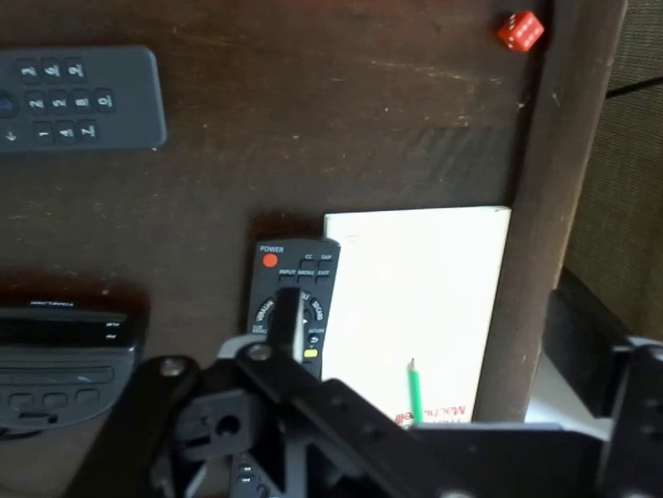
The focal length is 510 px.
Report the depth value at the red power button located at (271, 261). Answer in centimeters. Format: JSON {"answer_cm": 28.2}
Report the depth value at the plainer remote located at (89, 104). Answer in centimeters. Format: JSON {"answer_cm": 22.6}
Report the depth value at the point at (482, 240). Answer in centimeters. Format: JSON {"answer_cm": 33.5}
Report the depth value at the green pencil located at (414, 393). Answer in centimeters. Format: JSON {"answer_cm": 36.9}
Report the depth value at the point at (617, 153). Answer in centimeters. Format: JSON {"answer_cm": 61.0}
